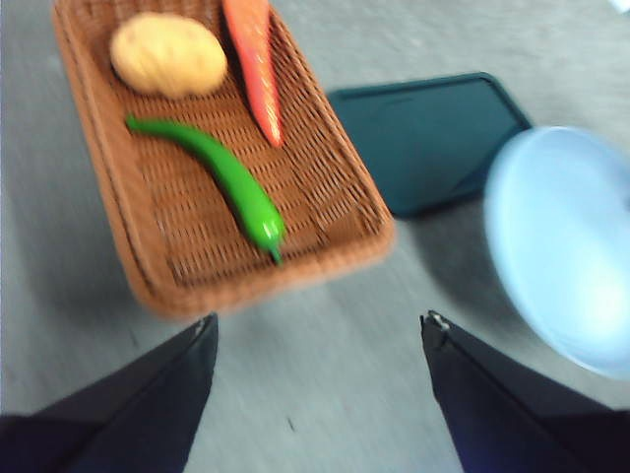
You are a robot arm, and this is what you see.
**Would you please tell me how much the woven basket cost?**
I'm sorry, but the photo doesn't show what the basket cost, so I can't tell.

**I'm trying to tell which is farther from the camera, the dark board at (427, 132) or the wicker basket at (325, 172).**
the dark board

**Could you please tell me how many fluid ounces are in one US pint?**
16 US fluid ounces.

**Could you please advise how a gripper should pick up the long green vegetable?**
Close the jaws gently across its narrow width near the middle, so that it isn't crushed.

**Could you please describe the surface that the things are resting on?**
They are resting on a plain grey surface.

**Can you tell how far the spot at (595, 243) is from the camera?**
418 mm

